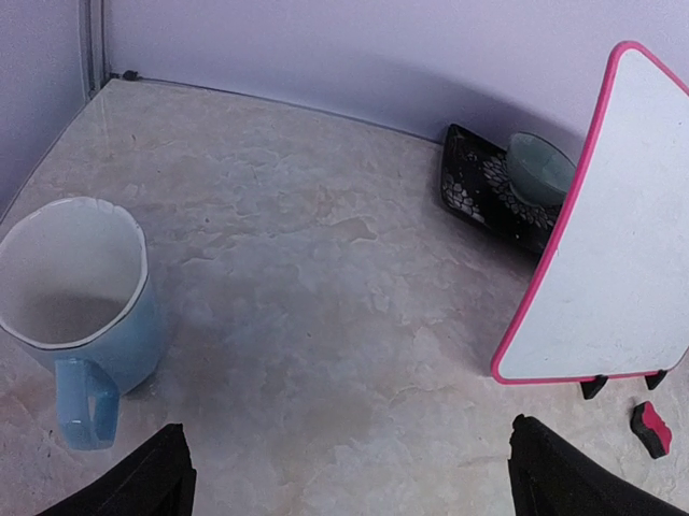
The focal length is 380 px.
Input: From the camera, how far is the point at <607, 314> (inches)? Roughly is fine. Format: JSON
Output: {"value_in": 11}
Input: From where this photo was taken, how far away is the point at <247, 163> (inches)? Roughly is fine. Format: JSON
Output: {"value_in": 15}
Input: How far away does the point at <204, 326> sit from the point where this was shot (inches)? Roughly is fine. Format: JSON
Output: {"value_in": 10}
